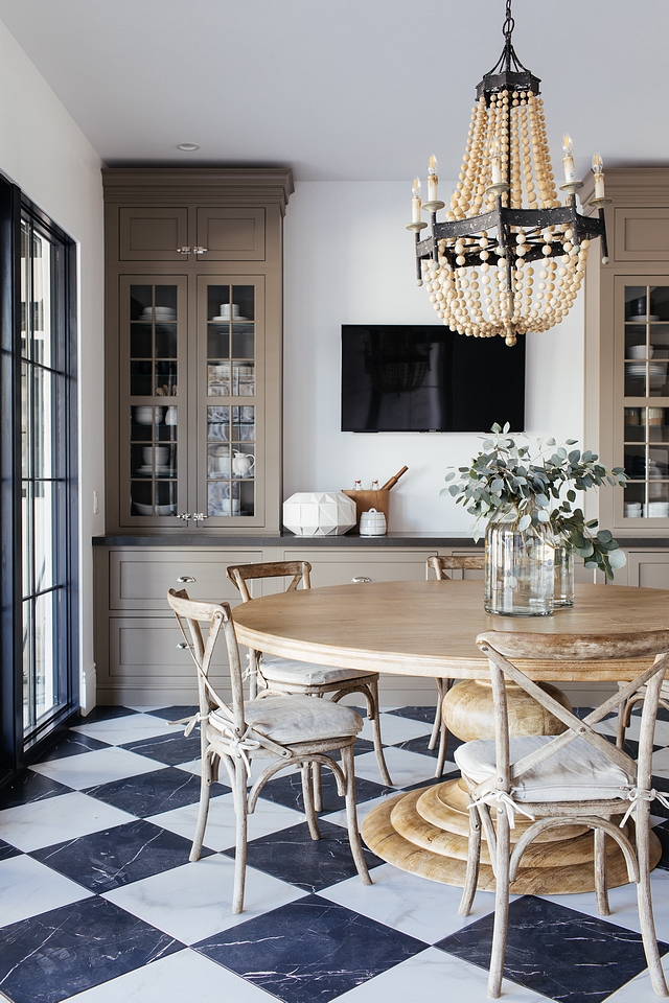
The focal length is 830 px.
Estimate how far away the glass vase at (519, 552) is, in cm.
250.2
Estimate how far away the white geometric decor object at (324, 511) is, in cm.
434.4
